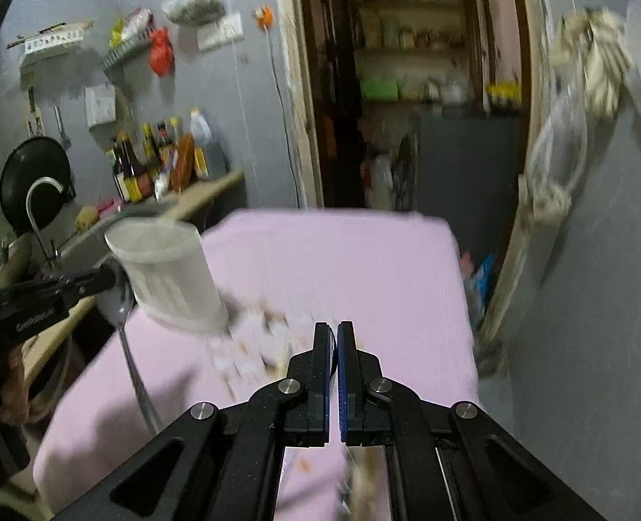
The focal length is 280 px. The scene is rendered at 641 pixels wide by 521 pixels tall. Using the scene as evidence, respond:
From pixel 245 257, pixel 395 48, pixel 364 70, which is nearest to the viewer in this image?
pixel 245 257

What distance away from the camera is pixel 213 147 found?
0.80 m

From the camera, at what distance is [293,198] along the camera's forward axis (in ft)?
2.99

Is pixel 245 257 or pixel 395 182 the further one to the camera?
pixel 395 182

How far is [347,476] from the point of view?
0.17 metres

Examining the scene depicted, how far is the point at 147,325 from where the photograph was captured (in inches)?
13.74

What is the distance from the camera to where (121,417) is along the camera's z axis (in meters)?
0.22

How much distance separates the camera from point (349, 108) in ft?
4.73

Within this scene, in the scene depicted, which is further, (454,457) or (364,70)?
(364,70)

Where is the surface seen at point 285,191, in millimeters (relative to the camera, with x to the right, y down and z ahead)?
(-115, -228, 902)

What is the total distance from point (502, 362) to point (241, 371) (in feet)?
3.55

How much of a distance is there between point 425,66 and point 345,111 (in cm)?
79.7

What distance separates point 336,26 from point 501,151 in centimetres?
107.3

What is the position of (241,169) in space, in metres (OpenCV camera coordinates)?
(-0.272, -0.310, 0.896)

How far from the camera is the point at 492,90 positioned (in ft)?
2.87

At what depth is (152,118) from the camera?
85.8cm

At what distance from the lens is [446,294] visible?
34.7 centimetres

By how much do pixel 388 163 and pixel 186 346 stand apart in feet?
5.32

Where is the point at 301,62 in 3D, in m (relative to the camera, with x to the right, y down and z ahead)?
(-0.060, -0.573, 0.659)

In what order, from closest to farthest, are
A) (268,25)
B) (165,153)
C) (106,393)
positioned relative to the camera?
1. (106,393)
2. (268,25)
3. (165,153)

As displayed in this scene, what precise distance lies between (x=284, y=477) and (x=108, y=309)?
0.21 metres

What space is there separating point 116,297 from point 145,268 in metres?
0.08
